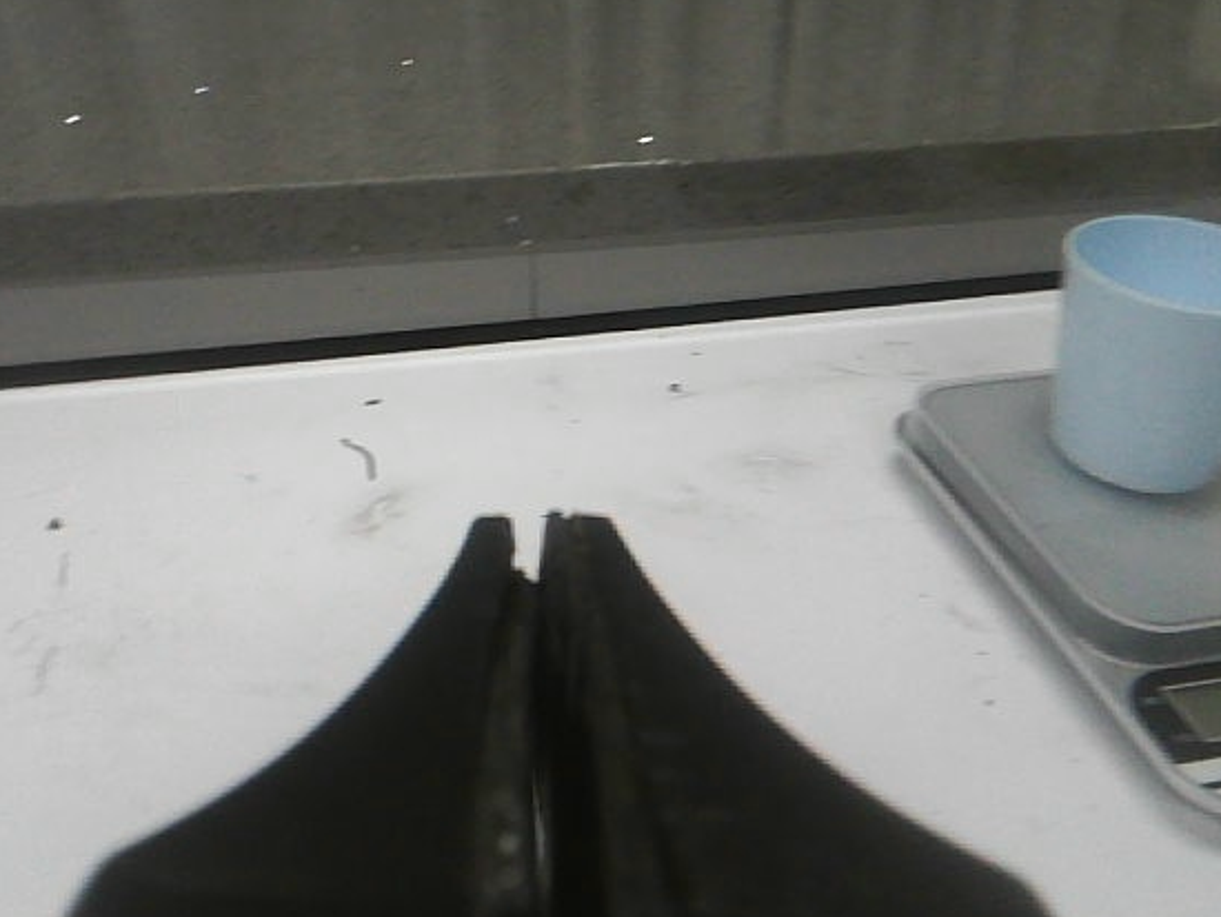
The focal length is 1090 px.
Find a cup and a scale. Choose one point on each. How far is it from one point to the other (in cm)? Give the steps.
Cup: pixel (1155, 378), depth ≈ 36.7 cm
Scale: pixel (1139, 582), depth ≈ 36.0 cm
Difference across the image ≈ 6.7 cm
Depth difference = 36.7 − 36.0 = 0.7 cm
Distance = √(difference across the image² + depth difference²) = √(6.7² + 0.7²) = 6.7 cm
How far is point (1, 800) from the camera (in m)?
0.329
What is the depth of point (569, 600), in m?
0.102
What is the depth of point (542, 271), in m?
0.560
